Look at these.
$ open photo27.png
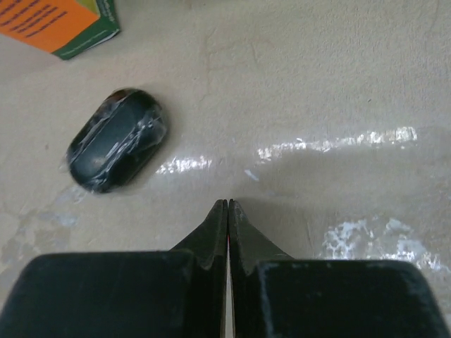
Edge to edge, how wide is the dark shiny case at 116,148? 37mm
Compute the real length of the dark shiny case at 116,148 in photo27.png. 63mm
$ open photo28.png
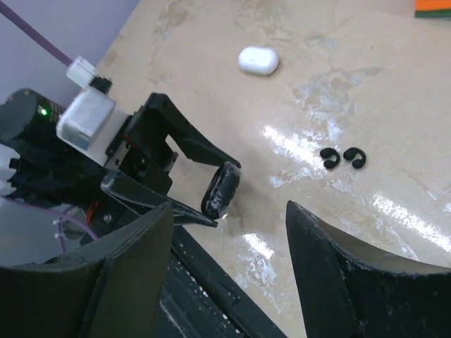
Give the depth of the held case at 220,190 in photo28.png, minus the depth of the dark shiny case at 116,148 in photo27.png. 147mm
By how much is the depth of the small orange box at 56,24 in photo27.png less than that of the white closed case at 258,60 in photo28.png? 267mm
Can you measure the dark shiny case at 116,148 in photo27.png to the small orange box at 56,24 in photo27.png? 75mm
